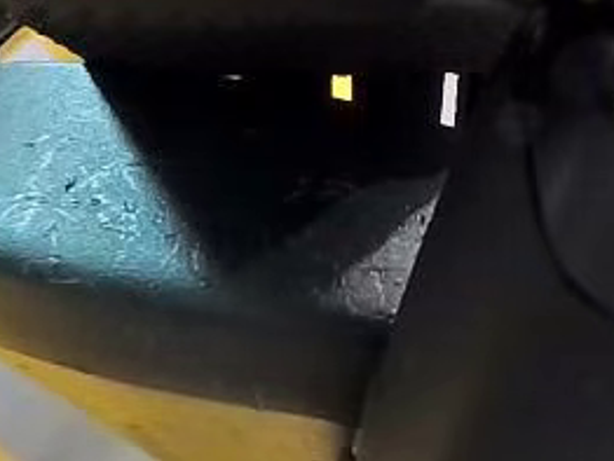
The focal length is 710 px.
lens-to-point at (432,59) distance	6.9 cm.
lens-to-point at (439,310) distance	6.5 cm.
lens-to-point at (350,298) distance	7.5 cm.
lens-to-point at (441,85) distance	7.9 cm.
